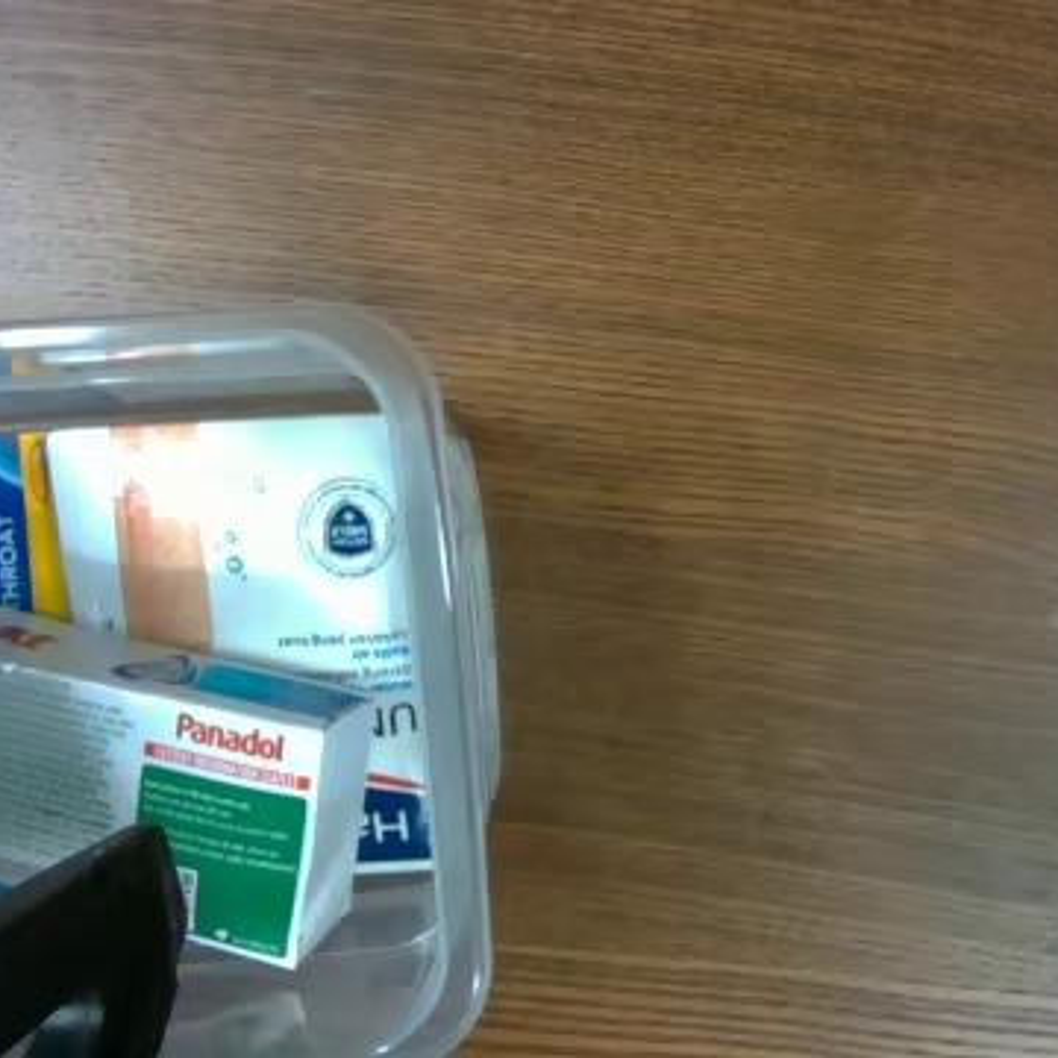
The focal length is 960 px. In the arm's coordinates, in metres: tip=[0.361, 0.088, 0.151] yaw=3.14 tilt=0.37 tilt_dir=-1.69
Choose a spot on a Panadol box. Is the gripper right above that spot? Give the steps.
Panadol box: at (7, 733)
Where the gripper would land: (636, 616)
Offset right in the image ≈ -0.124 m
Offset up in the image ≈ -0.013 m
Image right, in the arm's axes = (cos(yaw), sin(yaw)) = (cos(3.14), sin(3.14)) = (-1.000, 0.002)
Image up, in the arm's axes = (-sin(yaw), cos(yaw)) = (-0.002, -1.000)
Move = offset right × image right + offset up × image up = -0.124 × (-1.000, 0.002) + (-0.013) × (-0.002, -1.000) = (0.124, 0.013) m
Goal = tip + move = (0.361, 0.088) + (0.124, 0.013) = (0.485, 0.101) m
Length of the move = √(0.124² + 0.013²) = 0.125 m
Lined up (within 0.02 m)? 0.125 ≥ 0.02, so no
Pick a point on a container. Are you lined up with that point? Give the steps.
Container: at (386, 997)
Where the gripper would land: (636, 616)
Offset right in the image ≈ -0.047 m
Offset up in the image ≈ -0.058 m
Image right, in the arm's axes = (cos(yaw), sin(yaw)) = (cos(3.14), sin(3.14)) = (-1.000, 0.002)
Image up, in the arm's axes = (-sin(yaw), cos(yaw)) = (-0.002, -1.000)
Move = offset right × image right + offset up × image up = -0.047 × (-1.000, 0.002) + (-0.058) × (-0.002, -1.000) = (0.047, 0.058) m
Goal = tip + move = (0.361, 0.088) + (0.047, 0.058) = (0.408, 0.146) m
Length of the move = √(0.047² + 0.058²) = 0.075 m
Lined up (within 0.02 m)? 0.075 ≥ 0.02, so no
